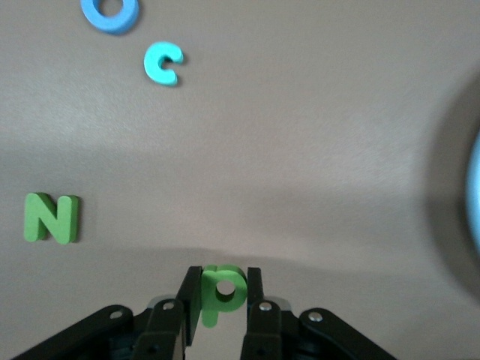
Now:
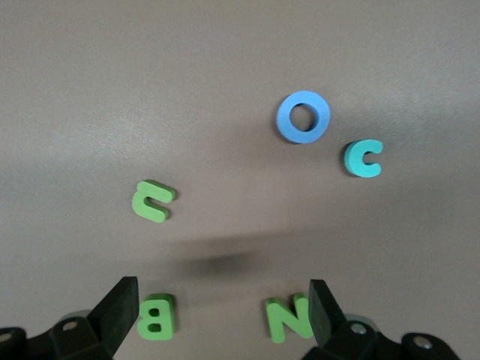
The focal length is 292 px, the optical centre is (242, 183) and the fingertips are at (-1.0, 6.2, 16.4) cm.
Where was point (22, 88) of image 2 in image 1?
out of view
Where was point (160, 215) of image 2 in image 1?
out of view
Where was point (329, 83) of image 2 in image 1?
out of view
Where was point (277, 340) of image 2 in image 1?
[28, 238]
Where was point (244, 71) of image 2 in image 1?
out of view
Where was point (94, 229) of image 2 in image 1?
out of view
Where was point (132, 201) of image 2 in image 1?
out of view
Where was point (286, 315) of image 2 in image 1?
[44, 211]
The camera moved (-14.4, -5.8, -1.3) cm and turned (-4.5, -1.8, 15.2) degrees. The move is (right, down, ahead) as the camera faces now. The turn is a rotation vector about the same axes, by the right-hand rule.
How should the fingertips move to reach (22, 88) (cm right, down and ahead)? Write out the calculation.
Same point in image 1: out of view, so can't triangulate
Depth ≈ 18.6 cm
Right of the camera ≈ -14.2 cm
Down from the camera ≈ -6.1 cm
Offset = (right, down, depth) - fingertips = (-14.2, -6.1, 18.6) - (-1.0, 6.2, 16.4) = (-13.2, -12.3, 2.2) cm
If I closed now, would that point be between the fingertips? no
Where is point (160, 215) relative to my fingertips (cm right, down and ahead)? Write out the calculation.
Same point in image 1: out of view, so can't triangulate
Depth ≈ 19.3 cm
Right of the camera = (x - centre x) * depth / focal length = (160 - 242) * 19.3 / 292 = -5.4 cm
Down from the camera = (y - centre y) * depth / focal length = (215 - 183) * 19.3 / 292 = 2.1 cm
Offset = (right, down, depth) - fingertips = (-5.4, 2.1, 19.3) - (-1.0, 6.2, 16.4) = (-4.4, -4.1, 2.9) cm
If I closed now, would that point be between the fingertips? no
